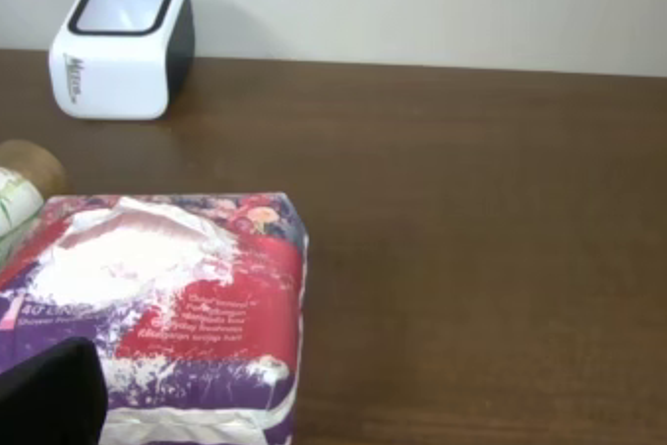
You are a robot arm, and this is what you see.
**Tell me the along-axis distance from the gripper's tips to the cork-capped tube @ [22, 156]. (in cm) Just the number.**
26.1

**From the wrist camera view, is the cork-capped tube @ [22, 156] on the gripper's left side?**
yep

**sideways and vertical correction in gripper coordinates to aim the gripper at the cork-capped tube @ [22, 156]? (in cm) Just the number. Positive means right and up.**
[-23.3, -9.1]

